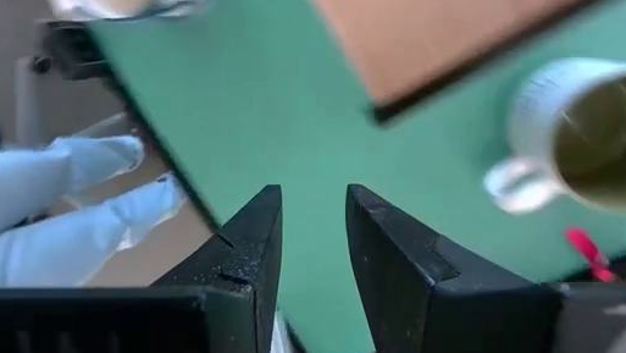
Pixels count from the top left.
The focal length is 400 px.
Straight-line distance, gripper fingertips to the printed white mug at pixel column 594, row 108 (cm)?
The gap between the jaw tips and the printed white mug at pixel column 594, row 108 is about 31.4 centimetres.
need to line the fingers up with the handle at pixel column 519, row 185, which way, left or right?
To center on the handle at pixel column 519, row 185, the arm must translate right.
I want to know how far the handle at pixel column 519, row 185 is from the camera. Give it in cm.
From where the picture was taken, the handle at pixel column 519, row 185 is about 28.8 centimetres away.
